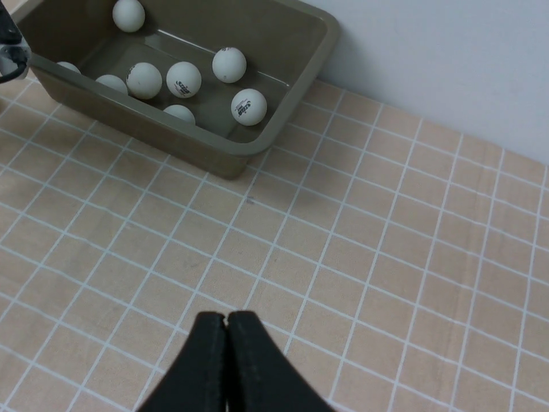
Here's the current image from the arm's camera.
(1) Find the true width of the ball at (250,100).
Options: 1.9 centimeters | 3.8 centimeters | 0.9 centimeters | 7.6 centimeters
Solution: 3.8 centimeters
